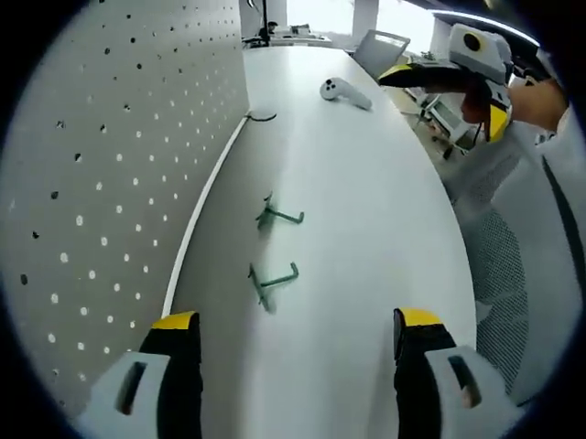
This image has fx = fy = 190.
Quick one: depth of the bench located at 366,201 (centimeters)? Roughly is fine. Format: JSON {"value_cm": 23}
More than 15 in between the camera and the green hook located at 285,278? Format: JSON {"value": false}
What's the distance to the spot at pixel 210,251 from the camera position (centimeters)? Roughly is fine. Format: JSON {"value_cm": 19}
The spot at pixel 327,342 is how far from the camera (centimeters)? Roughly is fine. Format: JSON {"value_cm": 14}
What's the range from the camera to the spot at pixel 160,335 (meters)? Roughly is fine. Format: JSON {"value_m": 0.06}
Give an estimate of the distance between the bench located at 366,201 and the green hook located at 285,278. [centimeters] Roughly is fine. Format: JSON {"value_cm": 13}
